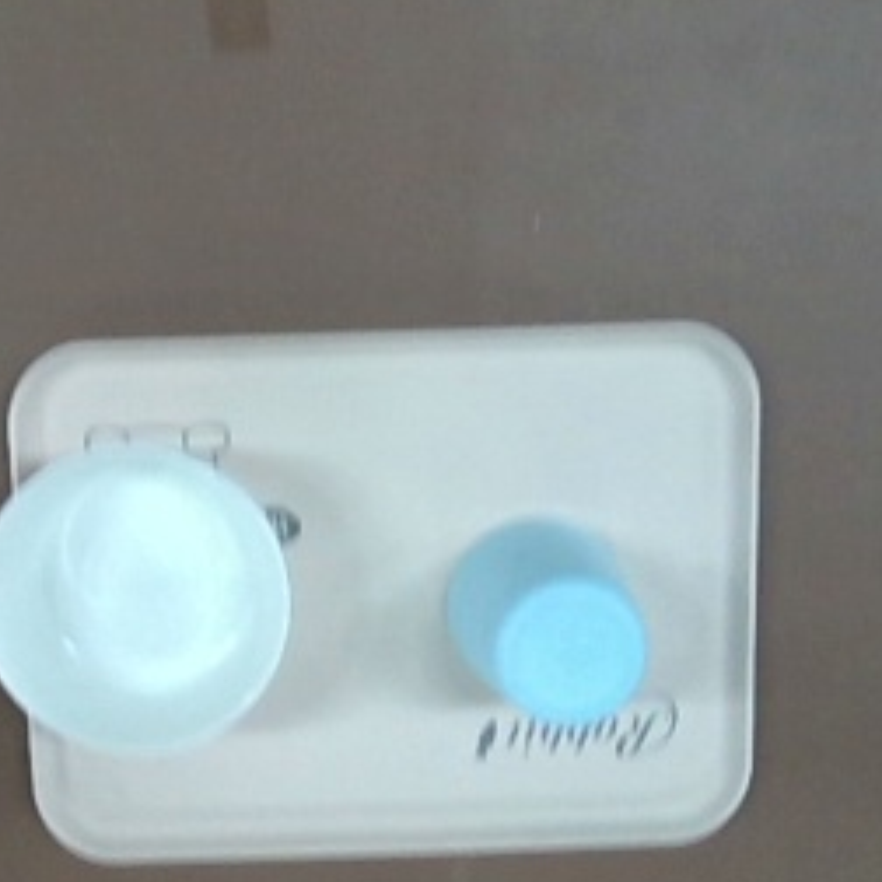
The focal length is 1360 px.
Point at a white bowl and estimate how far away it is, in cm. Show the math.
Pixel: (127, 565)
Opposite edges: (133, 446), (133, 750)
Apparent size = 750 - 446 = 304 px
Physical size ~ 12.0 cm
Distance from the camera = focal length * physical size / apparent size = 1360 * 12.0 / 304 = 53.7 cm
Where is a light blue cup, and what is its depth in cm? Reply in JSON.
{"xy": [540, 607], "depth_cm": 47.8}
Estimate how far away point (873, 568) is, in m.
0.571
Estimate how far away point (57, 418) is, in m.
0.561
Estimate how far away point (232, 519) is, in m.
0.532
